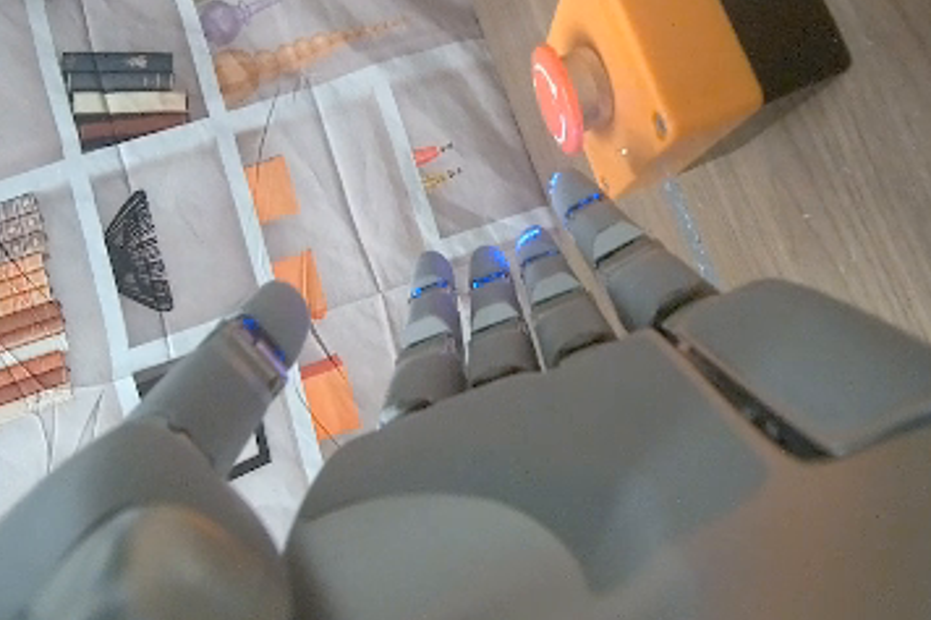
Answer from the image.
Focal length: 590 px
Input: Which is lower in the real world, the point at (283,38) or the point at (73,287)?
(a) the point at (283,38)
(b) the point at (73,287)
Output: a
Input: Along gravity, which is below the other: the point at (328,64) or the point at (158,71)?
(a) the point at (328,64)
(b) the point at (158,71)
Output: a
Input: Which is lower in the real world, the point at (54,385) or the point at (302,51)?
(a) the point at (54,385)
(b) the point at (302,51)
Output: b
